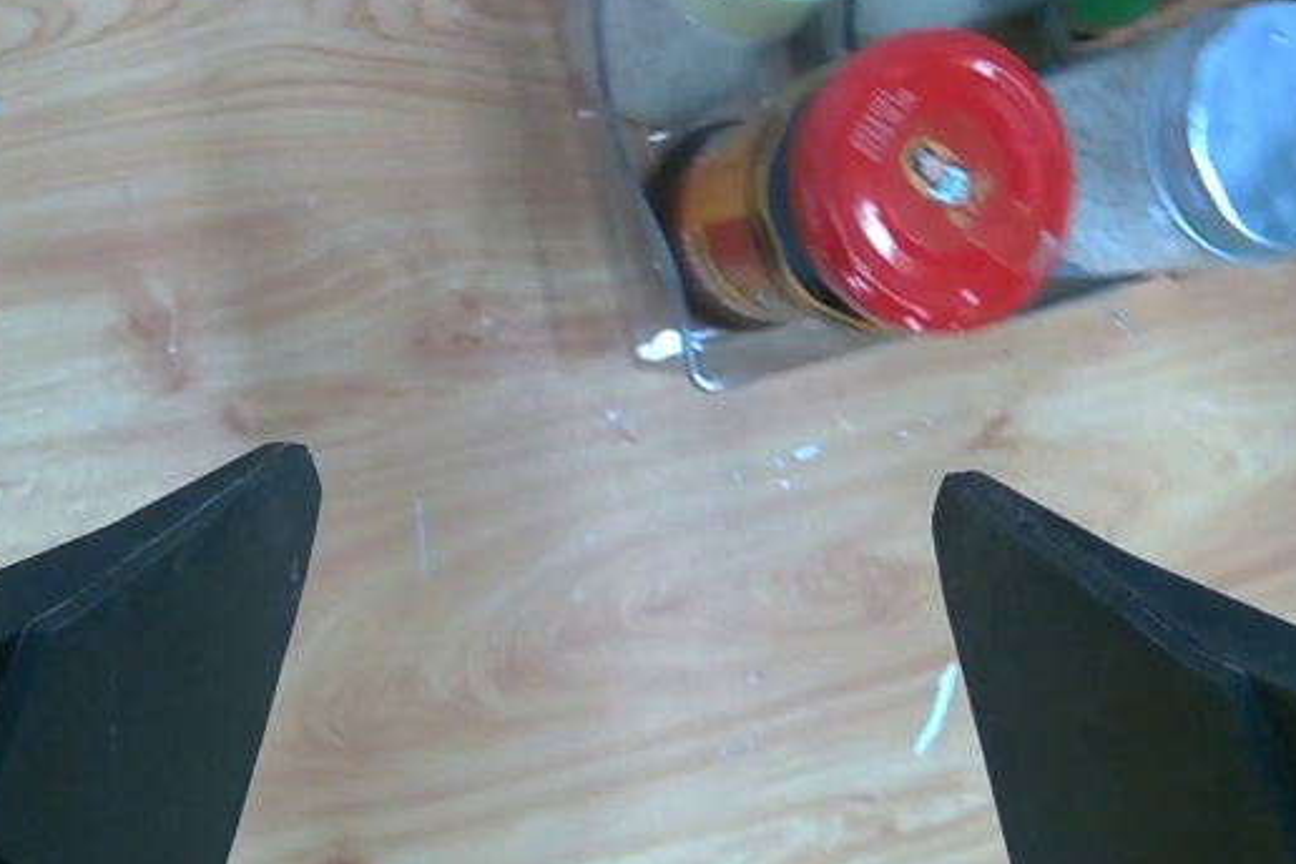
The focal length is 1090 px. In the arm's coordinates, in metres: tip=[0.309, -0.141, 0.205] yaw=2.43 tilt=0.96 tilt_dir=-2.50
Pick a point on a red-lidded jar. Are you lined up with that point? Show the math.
Red-lidded jar: pixel (923, 179)
Spot straight below the gripper: (443, 431)
Error right in the image ≈ 0.082 m
Error up in the image ≈ 0.057 m
Image right, in the arm's axes = (cos(yaw), sin(yaw)) = (cos(2.43), sin(2.43)) = (-0.757, 0.653)
Image up, in the arm's axes = (-sin(yaw), cos(yaw)) = (-0.653, -0.757)
Move = error right × image right + error up × image up = 0.082 × (-0.757, 0.653) + 0.057 × (-0.653, -0.757) = (-0.099, 0.010) m
New position = tip + move = (0.309, -0.141) + (-0.099, 0.010) = (0.210, -0.131) m
Length of the move = √((-0.099)² + 0.010²) = 0.100 m
Lined up (within 0.02 m)? 0.100 ≥ 0.02, so no
